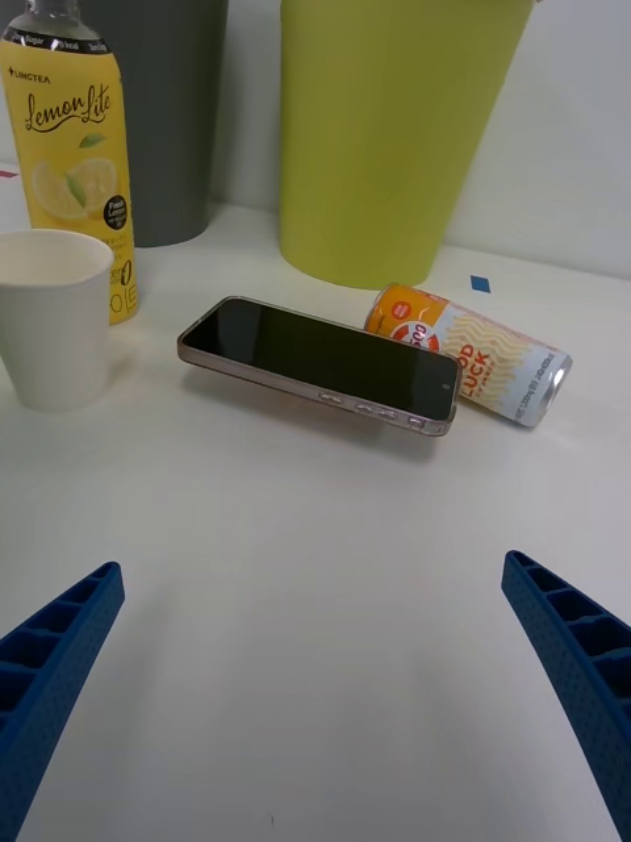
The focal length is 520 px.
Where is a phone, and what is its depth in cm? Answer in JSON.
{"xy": [420, 390], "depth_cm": 29.2}
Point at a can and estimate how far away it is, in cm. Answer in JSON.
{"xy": [500, 370], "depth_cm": 32.4}
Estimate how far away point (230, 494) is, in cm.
26.3
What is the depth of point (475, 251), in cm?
60.6
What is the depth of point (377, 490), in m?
0.280
